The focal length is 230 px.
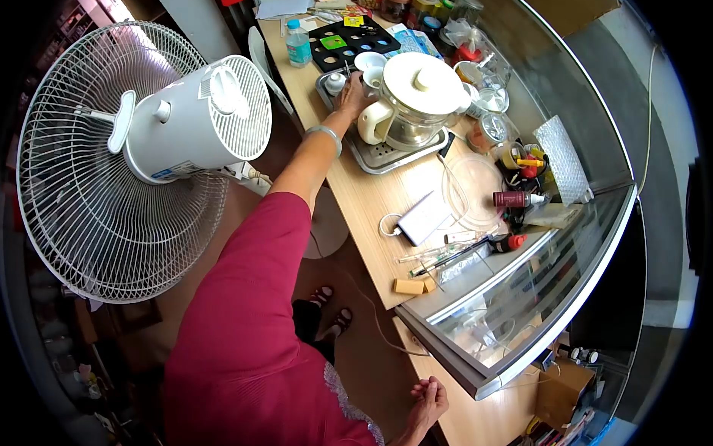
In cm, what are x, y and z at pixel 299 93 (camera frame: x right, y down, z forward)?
(-15.0, -34.2, 53.8)

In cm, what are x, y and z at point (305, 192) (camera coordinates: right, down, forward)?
(-5.9, -3.6, 26.7)

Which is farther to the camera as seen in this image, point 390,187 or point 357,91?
point 390,187

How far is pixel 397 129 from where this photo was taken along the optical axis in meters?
0.46

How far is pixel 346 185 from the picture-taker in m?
0.52

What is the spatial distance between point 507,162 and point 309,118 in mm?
530

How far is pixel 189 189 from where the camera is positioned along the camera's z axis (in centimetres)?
29.7

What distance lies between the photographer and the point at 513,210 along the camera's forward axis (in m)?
0.52

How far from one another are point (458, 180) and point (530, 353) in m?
0.53

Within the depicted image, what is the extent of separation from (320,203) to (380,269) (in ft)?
2.56

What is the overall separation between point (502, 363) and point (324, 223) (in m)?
1.11

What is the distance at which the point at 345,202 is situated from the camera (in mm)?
515

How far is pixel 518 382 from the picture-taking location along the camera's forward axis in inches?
19.36

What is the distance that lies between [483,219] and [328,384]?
20.07 inches

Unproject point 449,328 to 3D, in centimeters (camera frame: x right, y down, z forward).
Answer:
(20.2, 22.8, 44.0)

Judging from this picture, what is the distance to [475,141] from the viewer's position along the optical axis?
0.54 metres

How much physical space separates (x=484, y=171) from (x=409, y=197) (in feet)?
0.78

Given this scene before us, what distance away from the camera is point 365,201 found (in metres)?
0.52

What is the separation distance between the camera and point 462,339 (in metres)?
0.53
